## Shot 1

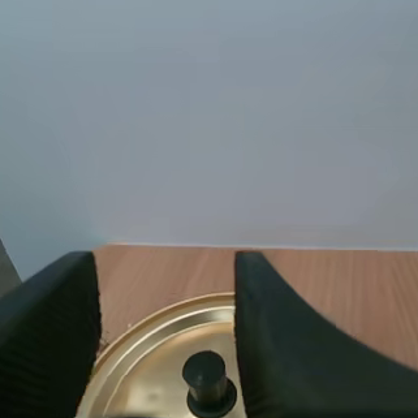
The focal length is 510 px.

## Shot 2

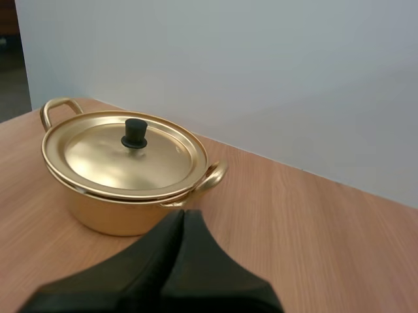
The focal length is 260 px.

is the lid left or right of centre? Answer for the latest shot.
left
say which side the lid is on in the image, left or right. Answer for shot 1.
left
